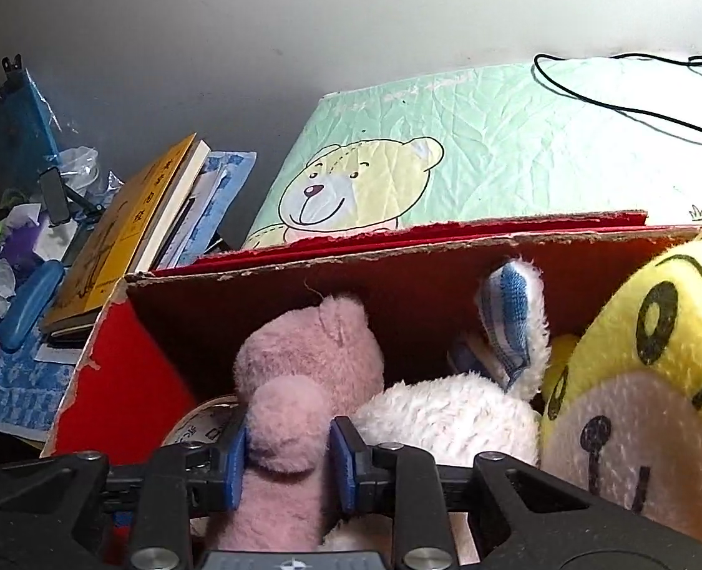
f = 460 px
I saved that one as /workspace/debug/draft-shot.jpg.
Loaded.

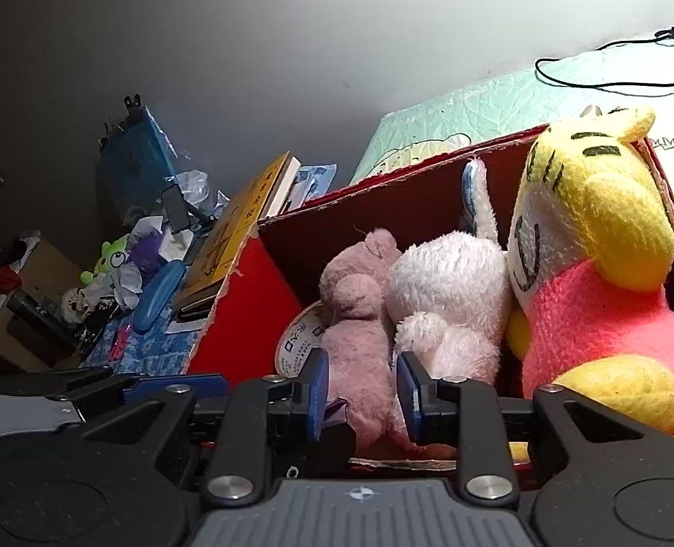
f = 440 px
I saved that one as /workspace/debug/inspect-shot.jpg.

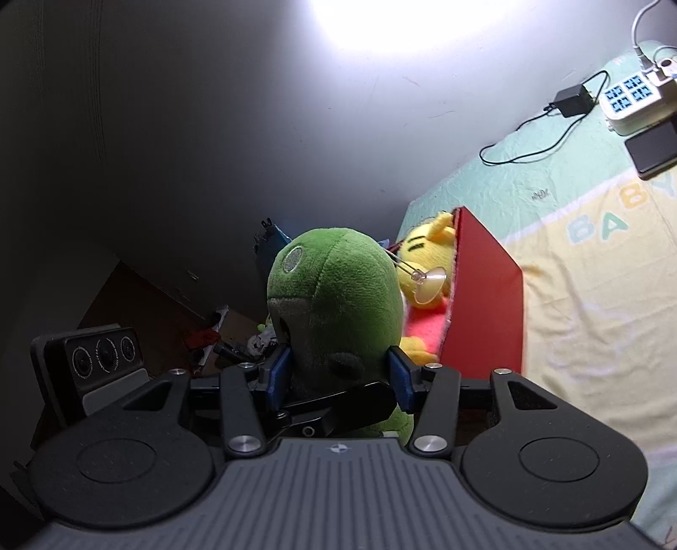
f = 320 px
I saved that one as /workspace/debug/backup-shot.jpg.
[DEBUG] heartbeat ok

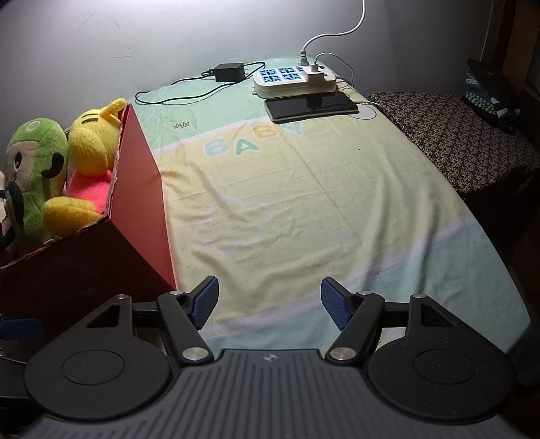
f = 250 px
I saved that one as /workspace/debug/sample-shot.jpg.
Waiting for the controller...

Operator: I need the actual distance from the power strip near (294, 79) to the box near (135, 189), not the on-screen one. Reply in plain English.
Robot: In the real scene, the power strip near (294, 79) and the box near (135, 189) are separated by 38.3 centimeters, point to point.
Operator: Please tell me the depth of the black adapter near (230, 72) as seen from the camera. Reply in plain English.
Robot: In this image, the depth of the black adapter near (230, 72) is roughly 51.0 centimeters.
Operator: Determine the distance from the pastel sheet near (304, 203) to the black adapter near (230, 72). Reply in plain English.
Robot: The pastel sheet near (304, 203) and the black adapter near (230, 72) are 40.7 centimeters apart.
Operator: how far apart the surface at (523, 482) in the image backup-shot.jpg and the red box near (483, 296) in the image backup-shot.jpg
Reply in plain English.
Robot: The distance from the surface at (523, 482) in the image backup-shot.jpg to the red box near (483, 296) in the image backup-shot.jpg is 25.9 centimeters.
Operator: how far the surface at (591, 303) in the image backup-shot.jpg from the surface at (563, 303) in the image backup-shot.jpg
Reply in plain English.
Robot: The distance from the surface at (591, 303) in the image backup-shot.jpg to the surface at (563, 303) in the image backup-shot.jpg is 3.6 centimeters.
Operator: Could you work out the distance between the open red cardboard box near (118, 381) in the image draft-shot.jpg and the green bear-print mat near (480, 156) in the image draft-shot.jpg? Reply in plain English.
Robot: The actual distance between the open red cardboard box near (118, 381) in the image draft-shot.jpg and the green bear-print mat near (480, 156) in the image draft-shot.jpg is close to 32.7 centimeters.
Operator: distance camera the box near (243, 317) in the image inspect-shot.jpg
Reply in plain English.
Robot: The distance between the lens and the box near (243, 317) in the image inspect-shot.jpg is 33.1 centimeters.
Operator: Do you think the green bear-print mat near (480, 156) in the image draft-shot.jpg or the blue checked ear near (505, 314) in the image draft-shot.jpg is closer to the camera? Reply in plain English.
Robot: Of the green bear-print mat near (480, 156) in the image draft-shot.jpg and the blue checked ear near (505, 314) in the image draft-shot.jpg, the camera is closer to the blue checked ear.
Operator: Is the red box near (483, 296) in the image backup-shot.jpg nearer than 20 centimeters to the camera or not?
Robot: No.
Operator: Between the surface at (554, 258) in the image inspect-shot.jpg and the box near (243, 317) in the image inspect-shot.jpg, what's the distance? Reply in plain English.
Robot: The 3D distance between the surface at (554, 258) in the image inspect-shot.jpg and the box near (243, 317) in the image inspect-shot.jpg comes to 23.1 centimeters.
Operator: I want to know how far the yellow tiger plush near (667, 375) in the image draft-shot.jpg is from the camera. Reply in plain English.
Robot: The yellow tiger plush near (667, 375) in the image draft-shot.jpg appears at a camera distance of 8.8 centimeters.
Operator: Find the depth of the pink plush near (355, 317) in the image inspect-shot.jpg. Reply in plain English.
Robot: The distance from the camera to the pink plush near (355, 317) in the image inspect-shot.jpg is 22.8 centimeters.
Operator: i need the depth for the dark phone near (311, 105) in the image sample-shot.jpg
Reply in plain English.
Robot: From where the picture was taken, the dark phone near (311, 105) in the image sample-shot.jpg is about 42.8 centimeters away.
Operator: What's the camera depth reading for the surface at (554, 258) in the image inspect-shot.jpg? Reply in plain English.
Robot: The surface at (554, 258) in the image inspect-shot.jpg lies at roughly 17.1 centimeters from the camera.
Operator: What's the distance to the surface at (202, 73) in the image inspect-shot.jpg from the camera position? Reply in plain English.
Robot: From the lens, the surface at (202, 73) in the image inspect-shot.jpg is about 73.3 centimeters away.
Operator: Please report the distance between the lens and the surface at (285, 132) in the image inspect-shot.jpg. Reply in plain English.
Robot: The range from the camera to the surface at (285, 132) in the image inspect-shot.jpg is 78.8 centimeters.
